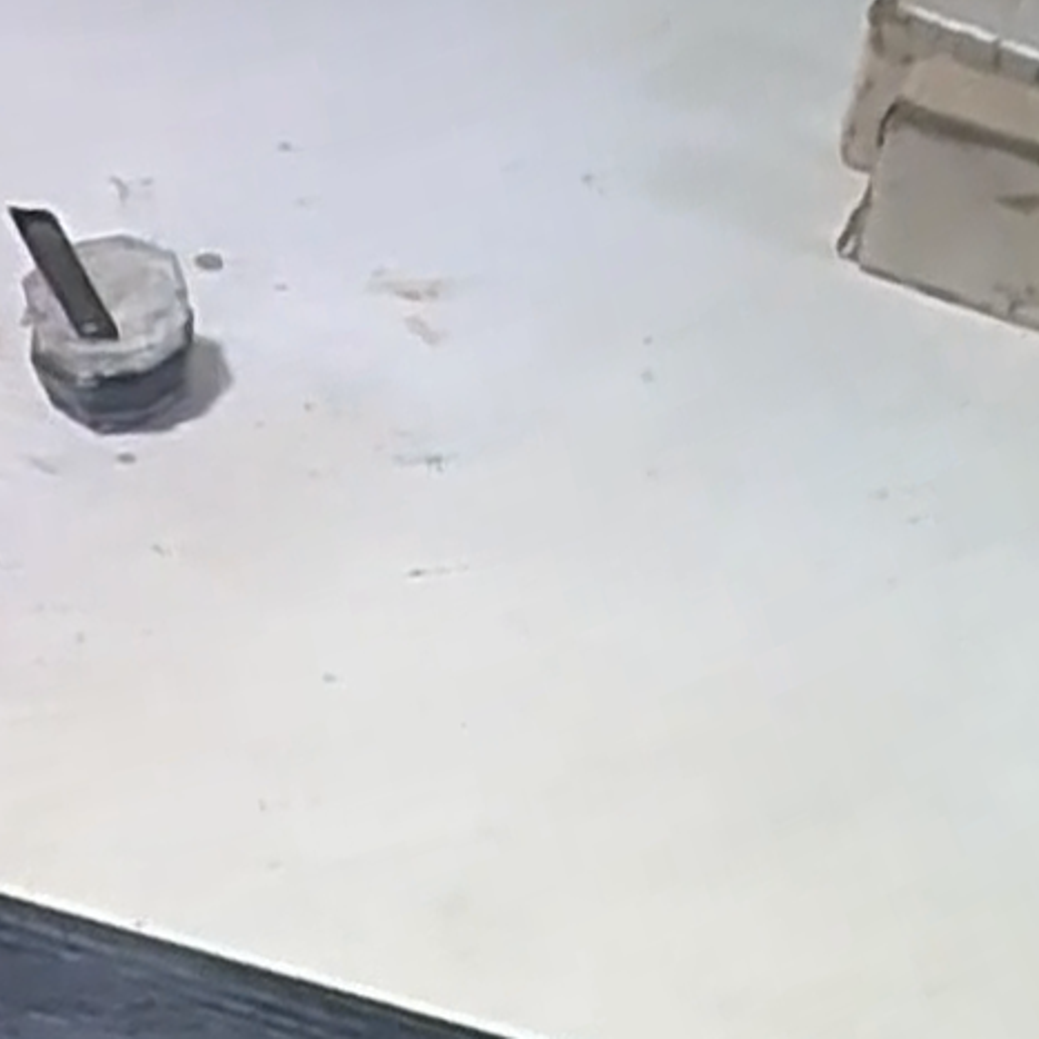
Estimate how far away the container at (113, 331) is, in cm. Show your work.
Endpoints: (101, 236), (101, 429)
True span: about 8.6 cm
Span in pixels = 429 - 236 = 193 px
Focal length: about 1660 px
Distance from the camera = focal length * true span / span in pixels = 1660 * 8.6 / 193 = 74.0 cm
